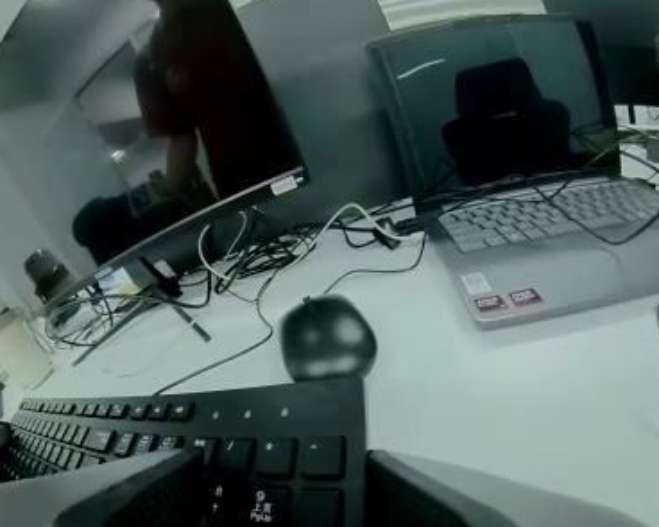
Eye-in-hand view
From this vantage point, how far off is point x=61, y=284?
(1) 1.226 m (2) 0.643 m (3) 0.337 m
(3) 0.337 m
How far into the scene is point x=509, y=291, counting from the camera?
(1) 0.103 m (2) 0.316 m (3) 0.180 m (4) 0.555 m
(3) 0.180 m
Does the gap between the lens and point x=88, y=207 exceed 0.5 m?
(1) Yes (2) No
(2) No
Does point x=325, y=122 lie beyond 0.9 m of the camera?
(1) Yes (2) No
(2) No
